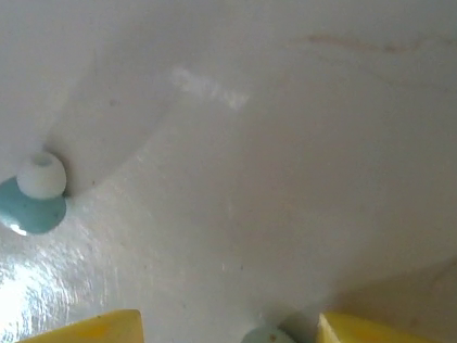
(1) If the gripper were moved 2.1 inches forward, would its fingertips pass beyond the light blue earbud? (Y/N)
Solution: Y
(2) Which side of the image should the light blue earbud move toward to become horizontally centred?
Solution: right
